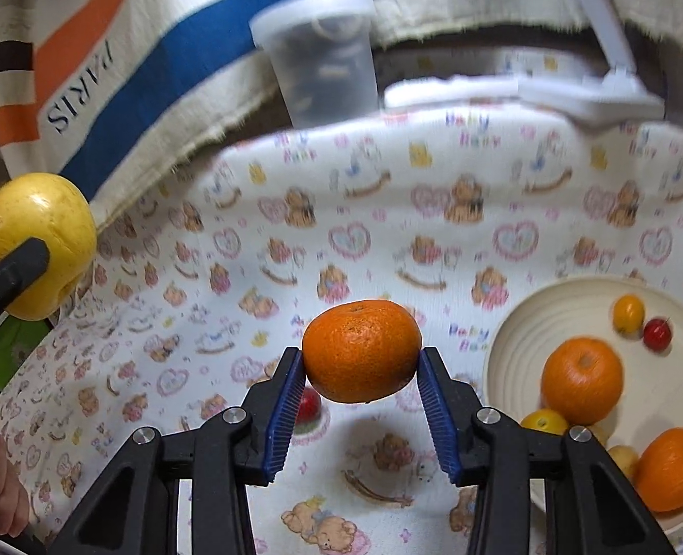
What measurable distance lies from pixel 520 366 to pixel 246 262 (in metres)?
0.26

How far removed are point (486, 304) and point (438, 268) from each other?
0.05 m

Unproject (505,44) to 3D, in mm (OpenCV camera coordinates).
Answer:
(155, -228, 216)

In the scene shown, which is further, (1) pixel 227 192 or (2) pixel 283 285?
(2) pixel 283 285

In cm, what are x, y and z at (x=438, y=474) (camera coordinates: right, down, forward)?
(5.0, 10.4, 13.8)

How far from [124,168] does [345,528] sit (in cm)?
34.1

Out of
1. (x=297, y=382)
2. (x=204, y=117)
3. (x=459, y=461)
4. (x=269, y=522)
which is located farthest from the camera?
(x=204, y=117)

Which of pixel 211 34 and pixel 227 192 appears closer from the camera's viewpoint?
pixel 211 34

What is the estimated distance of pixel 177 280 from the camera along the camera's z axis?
0.35 metres

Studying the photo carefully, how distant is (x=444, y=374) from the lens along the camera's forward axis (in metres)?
0.09

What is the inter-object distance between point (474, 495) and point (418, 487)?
30 millimetres

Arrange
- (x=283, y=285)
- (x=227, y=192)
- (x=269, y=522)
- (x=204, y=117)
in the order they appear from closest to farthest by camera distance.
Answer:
(x=269, y=522) → (x=204, y=117) → (x=227, y=192) → (x=283, y=285)

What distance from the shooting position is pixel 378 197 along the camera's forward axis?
228 mm

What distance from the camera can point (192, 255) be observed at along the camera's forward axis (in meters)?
0.33

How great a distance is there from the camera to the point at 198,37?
18.3 cm

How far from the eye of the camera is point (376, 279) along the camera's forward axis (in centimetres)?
26.3

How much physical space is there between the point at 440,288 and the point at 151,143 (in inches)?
11.13

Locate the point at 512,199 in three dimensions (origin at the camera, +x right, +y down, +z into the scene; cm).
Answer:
(12.0, -5.5, 19.5)

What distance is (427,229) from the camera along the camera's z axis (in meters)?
0.23

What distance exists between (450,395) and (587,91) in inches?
8.27

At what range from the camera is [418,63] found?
0.26m

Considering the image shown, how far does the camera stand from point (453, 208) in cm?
21.5

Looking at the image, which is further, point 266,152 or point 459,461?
point 266,152
